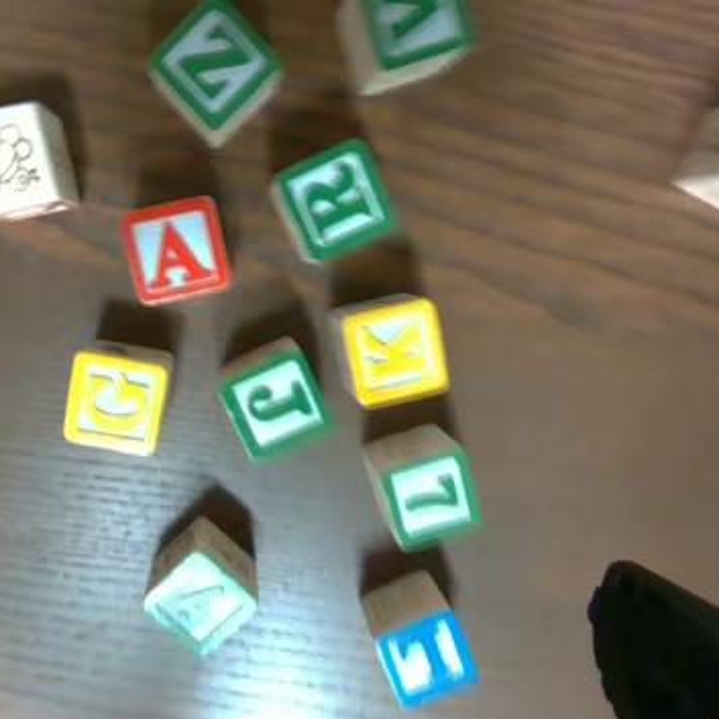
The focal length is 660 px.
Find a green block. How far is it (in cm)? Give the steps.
Pixel: (328, 192)
Edges: (285, 226), (382, 180)
Size in the image = √((382 − 285)² + (226 − 180)²) = 107 px
Real size ≈ 3.4 cm
Distance from the camera = focal length × real size ÷ size in the image = 660 × 3.4 ÷ 107 = 21.0 cm
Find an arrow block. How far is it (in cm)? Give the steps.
Pixel: (202, 589)
Edges: (167, 628), (239, 547)
Size in the image = √((239 − 167)² + (628 − 547)²) = 108 px
Real size ≈ 3.8 cm
Distance from the camera = focal length × real size ÷ size in the image = 660 × 3.8 ÷ 108 = 23.2 cm
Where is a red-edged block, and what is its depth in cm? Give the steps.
Pixel: (170, 231)
Edges: (128, 260), (222, 241)
Size in the image = √((222 − 128)² + (260 − 241)²) = 96 px
Real size ≈ 3.0 cm
Distance from the camera = focal length × real size ÷ size in the image = 660 × 3.0 ÷ 96 = 20.6 cm
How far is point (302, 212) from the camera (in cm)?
20.8
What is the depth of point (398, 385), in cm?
21.9
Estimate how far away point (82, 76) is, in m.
0.226
